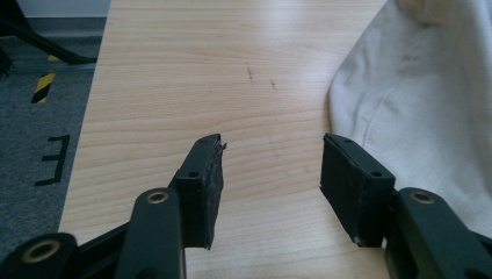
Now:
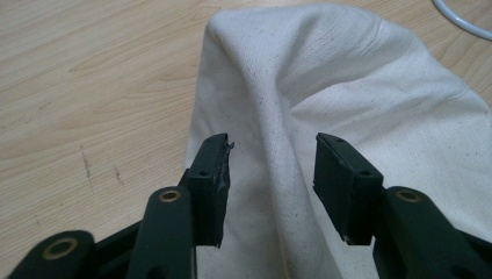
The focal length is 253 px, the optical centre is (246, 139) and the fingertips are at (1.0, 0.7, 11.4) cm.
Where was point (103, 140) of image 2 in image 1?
[264, 63]
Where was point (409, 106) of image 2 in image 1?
out of view
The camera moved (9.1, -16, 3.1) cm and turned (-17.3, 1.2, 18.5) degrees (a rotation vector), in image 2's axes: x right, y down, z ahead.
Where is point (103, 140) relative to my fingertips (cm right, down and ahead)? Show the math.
Match in image 1: (264, 63)
Lens distortion: small
Corrected for the turn = (264, 63) rotated by (17.3, -1.2, -18.5) degrees = (219, -32)
Parallax in y = -32 - 140 = -172 px
Pixels from centre = -32 - 139 = -171 px
Depth = (focal length · move down - pixels from centre · move ahead) / parallax = (253 · (-16) - (-171) · 3.1) / (-172) = (-4048 - (-530.1)) / (-172) = -3517.9 / (-172) = 20.5 cm
Right of the camera = (x - centre x) · depth / focal length = (103 - 246) · 20.5 / 253 = -11.6 cm
Down from the camera = (y - centre y) · depth / focal length = (140 - 139) · 20.5 / 253 = 0.1 cm
Offset = (right, down, depth) - fingertips = (-11.6, 0.1, 20.5) - (1.0, 0.7, 11.4) = (-12.6, -0.6, 9.1) cm
Between the fingers? no
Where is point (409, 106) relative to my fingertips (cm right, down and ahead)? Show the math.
Match in image 1: out of view, so can't triangulate
Depth ≈ 14.6 cm
Right of the camera = (x - centre x) · depth / focal length = (409 - 246) · 14.6 / 253 = 9.4 cm
Down from the camera = (y - centre y) · depth / focal length = (106 - 139) · 14.6 / 253 = -1.9 cm
Offset = (right, down, depth) - fingertips = (9.4, -1.9, 14.6) - (1.0, 0.7, 11.4) = (8.4, -2.6, 3.2) cm
Between the fingers? no
